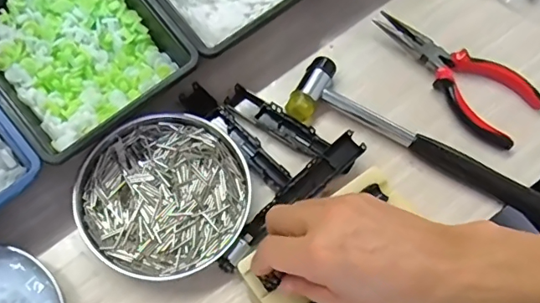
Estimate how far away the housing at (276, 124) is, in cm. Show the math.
Edges: (232, 94), (325, 150)
Real span ≈ 9.3 cm
Span in the image = √((325 − 232)² + (150 − 94)²) = 109 px
Focal length ≈ 490 px
Depth = focal length × real span / span in the image = 490 × 9.3 / 109 = 41.8 cm
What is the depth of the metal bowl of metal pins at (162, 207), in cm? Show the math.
Edges: (72, 196), (251, 196)
Real span ≈ 14.5 cm
Span in the image = 251 − 72 = 179 px
Depth = focal length × real span / span in the image = 490 × 14.5 / 179 = 39.7 cm
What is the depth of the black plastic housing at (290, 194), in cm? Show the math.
Edges: (218, 263), (355, 142)
Real span ≈ 14.6 cm
Span in the image = √((355 − 218)² + (263 − 142)²) = 183 px
Depth = focal length × real span / span in the image = 490 × 14.6 / 183 = 39.1 cm
